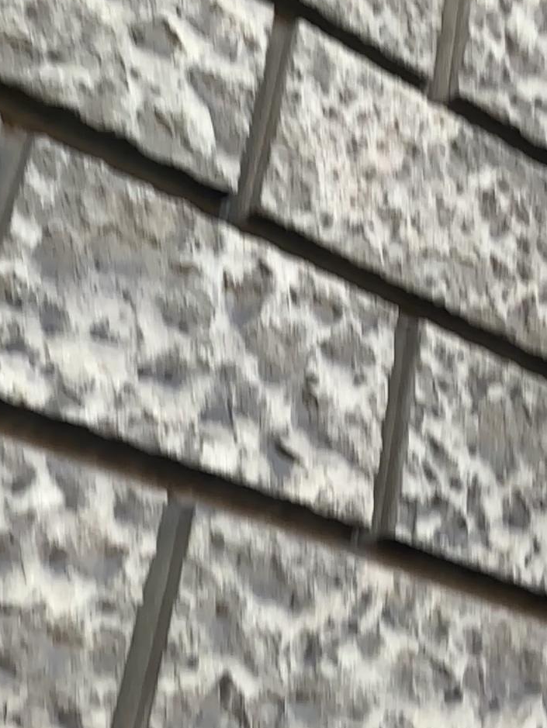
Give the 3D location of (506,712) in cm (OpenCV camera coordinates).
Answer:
(45, 67, 247)

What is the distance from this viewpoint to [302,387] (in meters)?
2.34

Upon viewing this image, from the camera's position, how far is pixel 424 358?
254 centimetres

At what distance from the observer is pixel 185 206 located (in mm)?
2255

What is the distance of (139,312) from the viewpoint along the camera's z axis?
85.0 inches

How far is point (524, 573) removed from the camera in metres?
2.57

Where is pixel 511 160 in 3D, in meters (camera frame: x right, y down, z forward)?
(0.55, -0.47, 2.80)

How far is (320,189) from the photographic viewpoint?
245cm

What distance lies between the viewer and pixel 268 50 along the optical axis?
2.43 meters

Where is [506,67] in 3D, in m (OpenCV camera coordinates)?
(0.55, -0.70, 2.85)

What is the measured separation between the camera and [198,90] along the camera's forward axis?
2294mm

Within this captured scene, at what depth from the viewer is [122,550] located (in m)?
2.05
